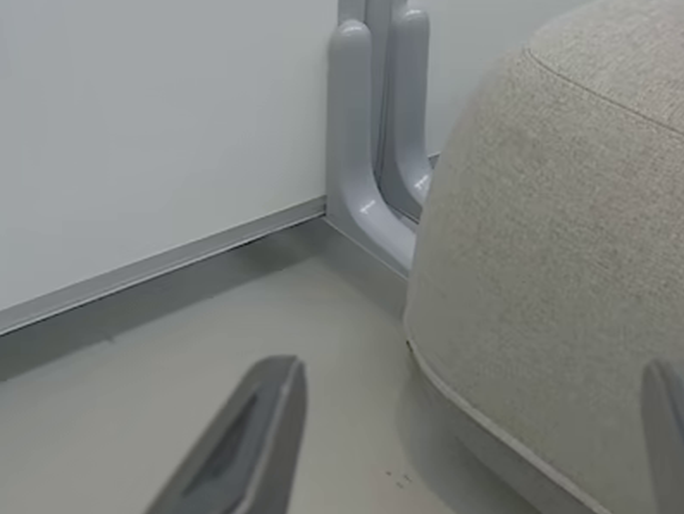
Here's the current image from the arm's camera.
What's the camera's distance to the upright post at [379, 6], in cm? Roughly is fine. 72cm
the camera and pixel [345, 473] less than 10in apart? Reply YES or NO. NO
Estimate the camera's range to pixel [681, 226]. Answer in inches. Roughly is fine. 15in
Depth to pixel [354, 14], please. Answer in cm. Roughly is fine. 70cm
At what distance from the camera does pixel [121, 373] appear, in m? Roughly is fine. 0.69m
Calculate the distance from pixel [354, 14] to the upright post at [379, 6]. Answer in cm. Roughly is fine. 3cm
